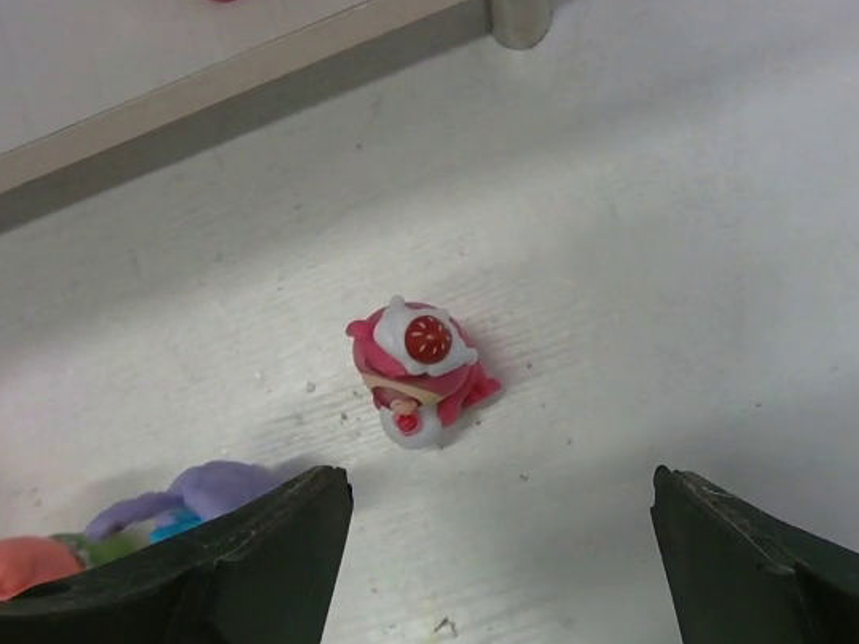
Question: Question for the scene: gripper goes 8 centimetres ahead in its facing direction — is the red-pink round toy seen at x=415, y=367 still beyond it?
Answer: no

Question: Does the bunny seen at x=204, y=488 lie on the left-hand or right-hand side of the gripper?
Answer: left

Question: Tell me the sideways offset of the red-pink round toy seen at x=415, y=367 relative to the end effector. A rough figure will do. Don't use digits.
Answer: two centimetres to the left

